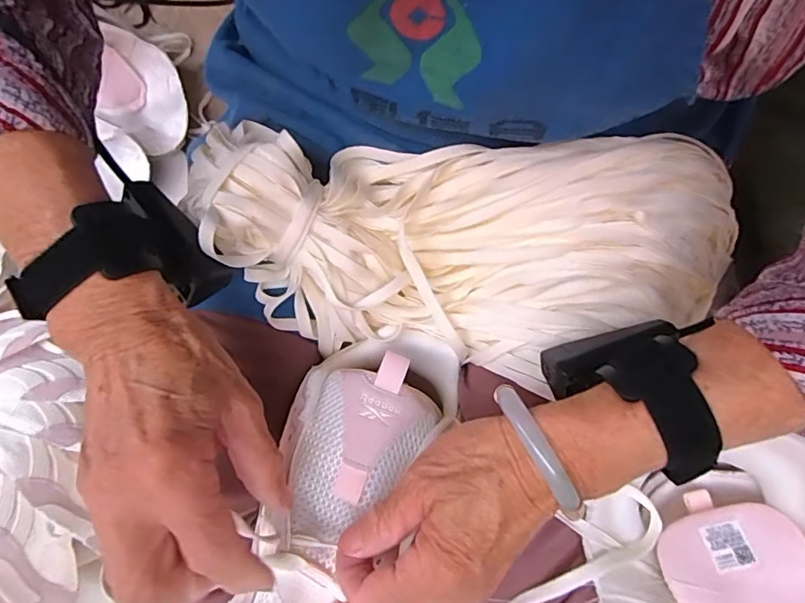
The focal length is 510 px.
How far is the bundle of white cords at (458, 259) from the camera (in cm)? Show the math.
Edge pixels: (181, 206), (738, 227)
Real size ≈ 34.9 cm
Size in the image = √((738 - 181)² + (227 - 206)²) = 557 px
Depth = focal length · real size / size in the image = 510 · 34.9 / 557 = 32.0 cm
